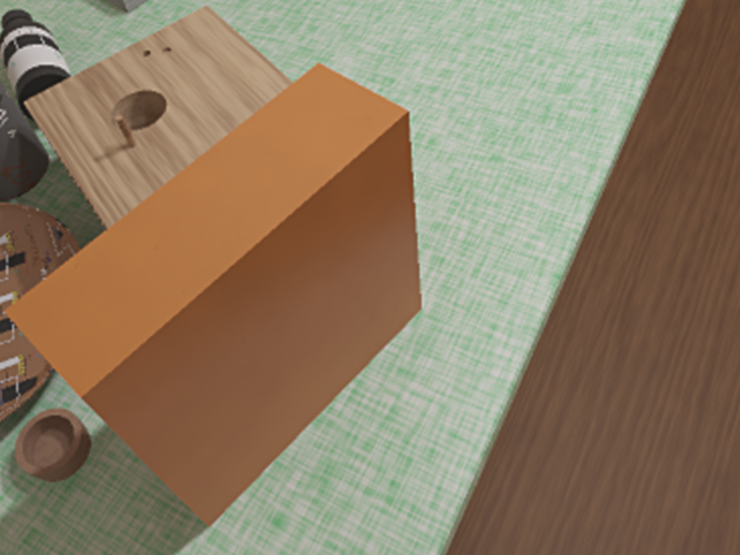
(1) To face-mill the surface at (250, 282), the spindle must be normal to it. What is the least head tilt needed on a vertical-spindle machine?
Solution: approximately 90°
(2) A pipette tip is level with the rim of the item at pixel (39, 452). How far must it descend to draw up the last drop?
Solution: approximately 1.3 centimetres
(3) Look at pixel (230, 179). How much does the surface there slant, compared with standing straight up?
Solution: approximately 90°
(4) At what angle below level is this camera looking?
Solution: approximately 56°
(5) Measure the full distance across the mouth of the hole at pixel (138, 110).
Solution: approximately 4.1 centimetres
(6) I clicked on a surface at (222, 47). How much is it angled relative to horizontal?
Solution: approximately 0°
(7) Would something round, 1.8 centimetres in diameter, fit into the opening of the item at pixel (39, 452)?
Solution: yes
